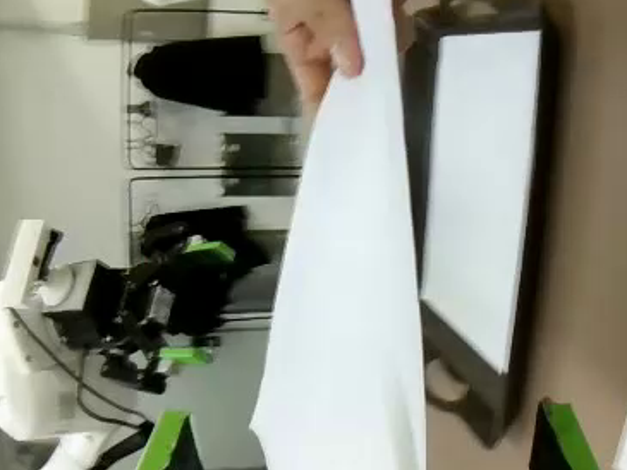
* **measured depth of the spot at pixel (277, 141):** 422 cm
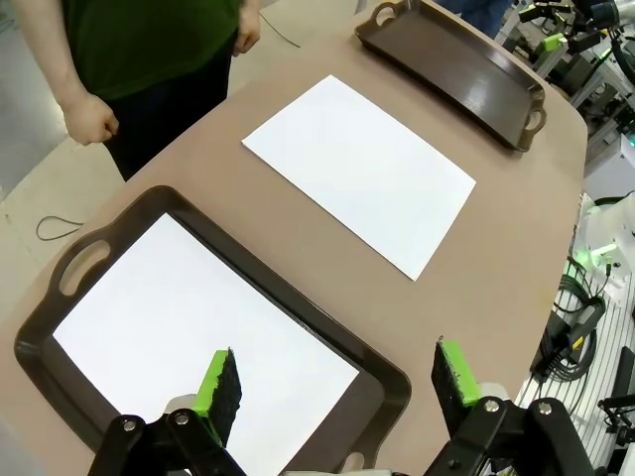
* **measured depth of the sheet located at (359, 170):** 50 cm
